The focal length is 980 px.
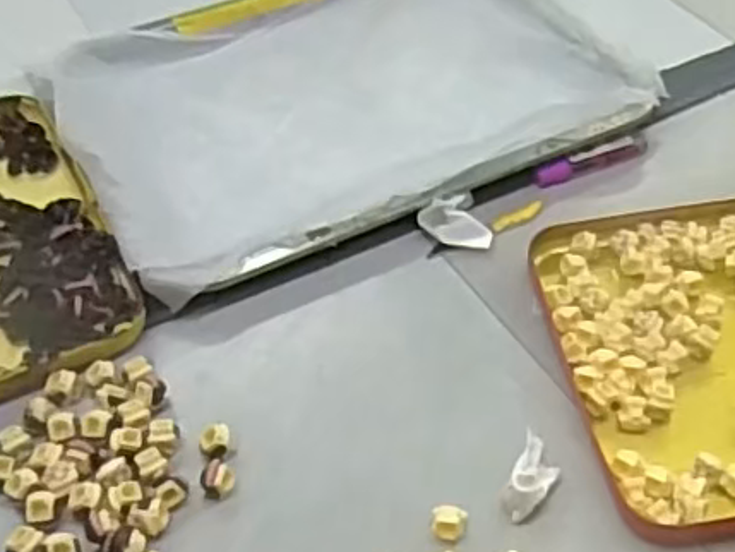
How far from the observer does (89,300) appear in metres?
0.531

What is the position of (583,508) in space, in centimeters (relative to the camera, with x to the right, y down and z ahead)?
(9.9, 10.6, 43.9)

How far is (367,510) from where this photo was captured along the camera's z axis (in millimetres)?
450

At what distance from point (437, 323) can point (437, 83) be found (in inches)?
8.44

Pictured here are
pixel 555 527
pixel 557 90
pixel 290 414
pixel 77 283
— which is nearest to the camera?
pixel 555 527

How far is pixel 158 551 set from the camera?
434 millimetres

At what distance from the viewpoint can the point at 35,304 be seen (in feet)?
1.733

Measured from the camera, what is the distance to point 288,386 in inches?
19.58

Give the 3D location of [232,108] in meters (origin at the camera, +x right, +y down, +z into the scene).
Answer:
(-0.089, -0.111, 0.657)

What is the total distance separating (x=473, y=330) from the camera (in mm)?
518

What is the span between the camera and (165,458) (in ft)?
1.515

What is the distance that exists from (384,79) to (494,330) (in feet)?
0.778

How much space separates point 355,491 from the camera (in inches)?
17.98

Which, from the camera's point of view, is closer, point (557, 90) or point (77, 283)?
point (77, 283)

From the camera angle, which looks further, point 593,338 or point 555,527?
point 593,338

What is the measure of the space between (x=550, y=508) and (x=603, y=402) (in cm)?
6.3

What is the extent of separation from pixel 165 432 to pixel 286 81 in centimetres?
29.9

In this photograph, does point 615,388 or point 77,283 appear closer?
point 615,388

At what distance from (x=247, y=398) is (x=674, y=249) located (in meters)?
0.249

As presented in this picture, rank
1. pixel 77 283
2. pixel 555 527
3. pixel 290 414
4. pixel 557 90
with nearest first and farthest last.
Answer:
1. pixel 555 527
2. pixel 290 414
3. pixel 77 283
4. pixel 557 90

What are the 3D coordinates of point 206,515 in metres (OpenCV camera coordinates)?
(-0.073, 0.109, 0.449)

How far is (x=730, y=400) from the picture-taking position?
0.481m

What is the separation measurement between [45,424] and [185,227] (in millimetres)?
143
